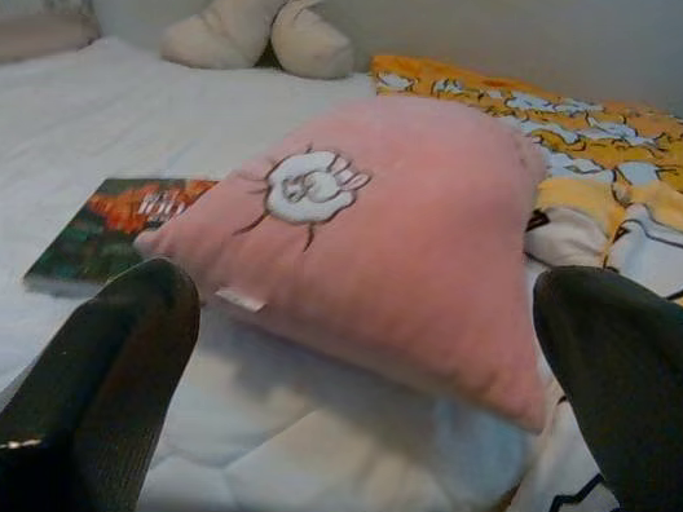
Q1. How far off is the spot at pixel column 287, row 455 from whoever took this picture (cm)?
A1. 33.6 cm.

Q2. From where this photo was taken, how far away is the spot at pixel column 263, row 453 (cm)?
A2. 33.5 cm.

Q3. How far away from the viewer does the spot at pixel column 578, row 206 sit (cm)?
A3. 54.2 cm.

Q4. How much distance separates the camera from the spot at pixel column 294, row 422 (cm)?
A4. 34.9 cm.

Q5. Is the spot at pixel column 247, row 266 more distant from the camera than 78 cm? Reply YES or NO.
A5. NO.

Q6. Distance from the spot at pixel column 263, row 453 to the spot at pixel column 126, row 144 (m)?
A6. 0.510 m.

